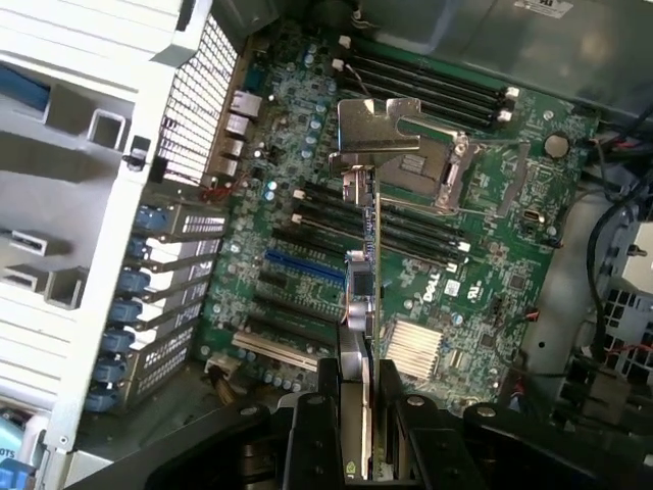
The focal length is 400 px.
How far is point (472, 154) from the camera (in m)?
0.340
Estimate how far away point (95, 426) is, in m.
0.252
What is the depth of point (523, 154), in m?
0.291
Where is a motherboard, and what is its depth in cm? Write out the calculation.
Pixel: (470, 224)
Edge pixels: (221, 188), (542, 283)
Size in the image = sqrt((542 - 221)**2 + (283 - 188)**2) = 335 px
Real size ~ 29.3 cm
Distance from the camera = focal length * real size / size in the image = 400 * 29.3 / 335 = 35.0 cm
